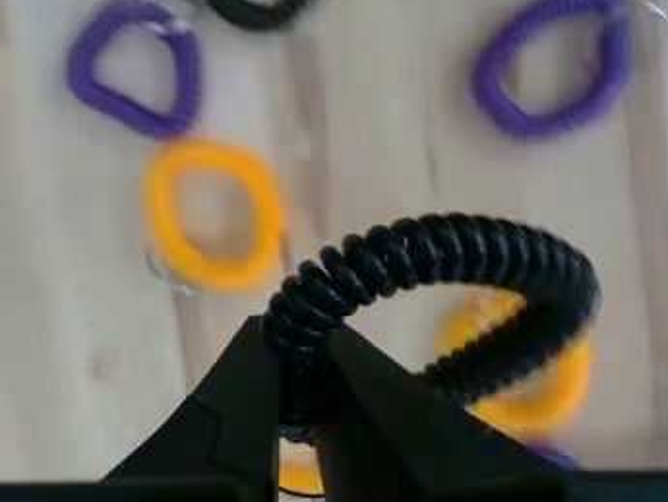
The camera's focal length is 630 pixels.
| grip width for the purple spring keychain seen at x=134, y=10 | 49 mm |
| camera proximity the purple spring keychain seen at x=134, y=10 vs the black coil seen at x=434, y=249 | The black coil |
